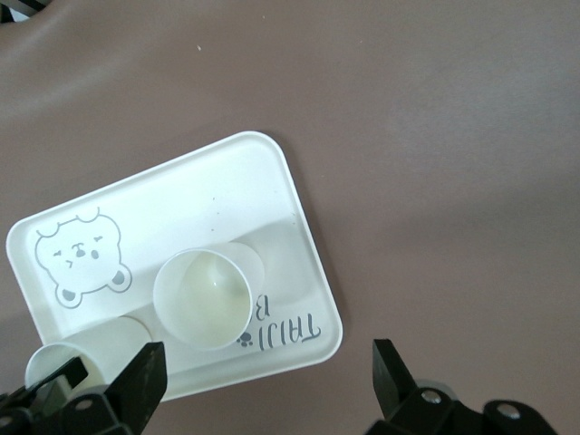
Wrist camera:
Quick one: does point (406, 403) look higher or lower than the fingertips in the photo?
lower
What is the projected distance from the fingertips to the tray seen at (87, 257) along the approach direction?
roughly 200 millimetres
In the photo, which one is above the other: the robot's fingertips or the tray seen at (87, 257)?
the tray seen at (87, 257)
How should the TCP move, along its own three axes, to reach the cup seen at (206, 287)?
left 72 millimetres, down 28 millimetres, forward 178 millimetres
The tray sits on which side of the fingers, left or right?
left
